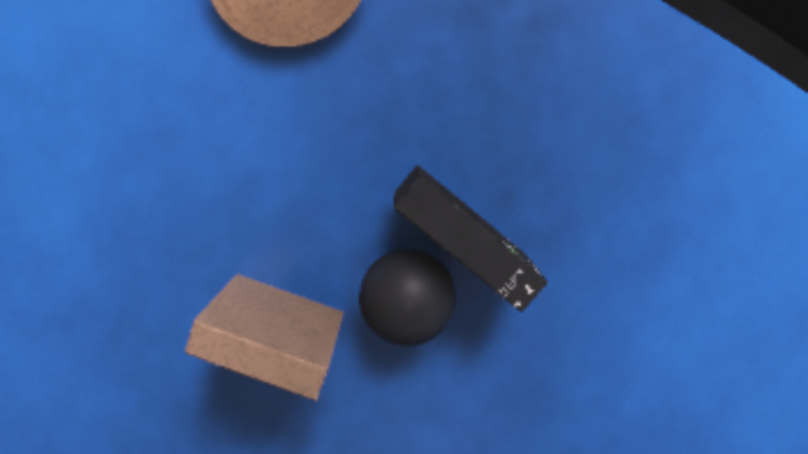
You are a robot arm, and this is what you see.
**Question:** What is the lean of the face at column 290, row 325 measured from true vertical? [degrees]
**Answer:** About 0°

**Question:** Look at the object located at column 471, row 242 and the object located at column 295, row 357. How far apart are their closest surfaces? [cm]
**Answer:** About 5.5 cm

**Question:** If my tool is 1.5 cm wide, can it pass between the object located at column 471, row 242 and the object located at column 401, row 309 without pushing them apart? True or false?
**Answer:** False

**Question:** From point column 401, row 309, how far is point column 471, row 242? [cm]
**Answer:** About 3.9 cm

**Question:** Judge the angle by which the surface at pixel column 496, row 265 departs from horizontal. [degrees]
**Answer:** About 0°

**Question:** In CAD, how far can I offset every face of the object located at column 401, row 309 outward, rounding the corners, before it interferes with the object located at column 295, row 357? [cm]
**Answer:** About 1.0 cm

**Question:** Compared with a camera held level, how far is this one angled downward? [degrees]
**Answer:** About 80°

